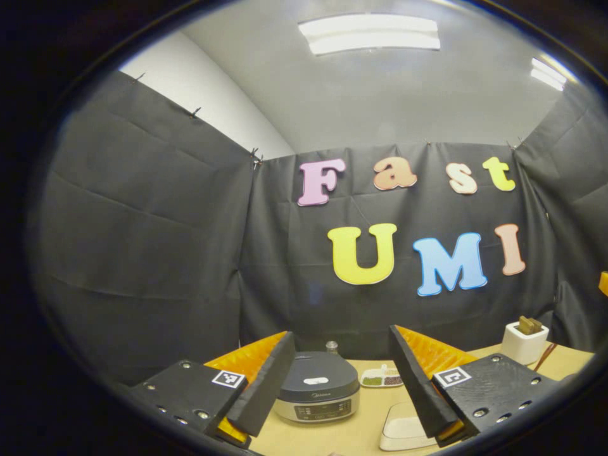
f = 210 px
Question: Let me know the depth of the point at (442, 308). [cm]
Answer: 72

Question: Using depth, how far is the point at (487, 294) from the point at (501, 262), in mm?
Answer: 217

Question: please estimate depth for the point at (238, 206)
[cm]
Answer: 129

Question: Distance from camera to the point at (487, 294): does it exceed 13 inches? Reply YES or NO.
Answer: YES

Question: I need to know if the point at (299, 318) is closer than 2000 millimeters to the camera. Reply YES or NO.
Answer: YES

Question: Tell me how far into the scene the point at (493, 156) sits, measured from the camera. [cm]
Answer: 87

